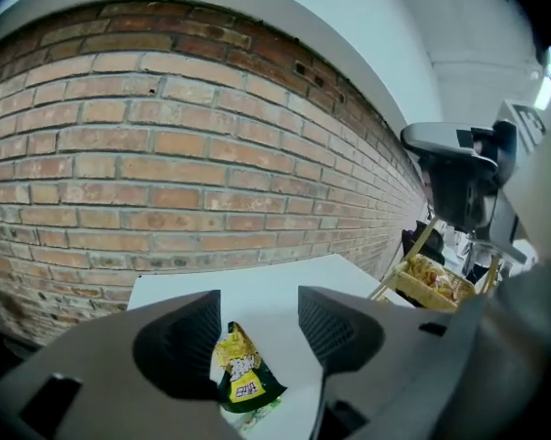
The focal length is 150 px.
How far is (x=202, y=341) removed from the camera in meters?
0.064

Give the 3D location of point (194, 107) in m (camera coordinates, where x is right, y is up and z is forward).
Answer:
(-0.161, 0.234, 0.232)

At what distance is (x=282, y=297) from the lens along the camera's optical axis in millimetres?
373

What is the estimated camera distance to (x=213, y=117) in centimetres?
25.9

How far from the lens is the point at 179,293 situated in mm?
287

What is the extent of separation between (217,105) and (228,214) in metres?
0.255

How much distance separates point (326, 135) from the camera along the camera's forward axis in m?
0.431

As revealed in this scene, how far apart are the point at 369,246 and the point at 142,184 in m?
1.223

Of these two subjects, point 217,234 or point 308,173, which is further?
point 308,173

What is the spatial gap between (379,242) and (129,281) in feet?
4.782

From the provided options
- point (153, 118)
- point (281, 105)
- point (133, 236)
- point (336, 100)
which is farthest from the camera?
point (336, 100)

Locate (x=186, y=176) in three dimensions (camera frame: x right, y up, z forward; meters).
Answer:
(-0.190, 0.095, 0.275)

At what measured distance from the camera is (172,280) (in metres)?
0.312

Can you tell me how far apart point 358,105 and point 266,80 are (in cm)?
40.7

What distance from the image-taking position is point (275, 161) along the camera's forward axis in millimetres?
375

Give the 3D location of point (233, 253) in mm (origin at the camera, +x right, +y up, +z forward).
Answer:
(-118, -96, 406)

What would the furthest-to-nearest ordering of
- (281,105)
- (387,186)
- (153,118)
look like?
(387,186) → (281,105) → (153,118)

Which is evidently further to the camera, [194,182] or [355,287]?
[355,287]

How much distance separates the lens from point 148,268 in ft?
0.948

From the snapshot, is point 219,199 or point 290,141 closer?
point 219,199

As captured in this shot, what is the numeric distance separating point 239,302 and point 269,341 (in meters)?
0.115

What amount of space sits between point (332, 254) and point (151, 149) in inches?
30.23

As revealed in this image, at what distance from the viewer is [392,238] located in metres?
1.281
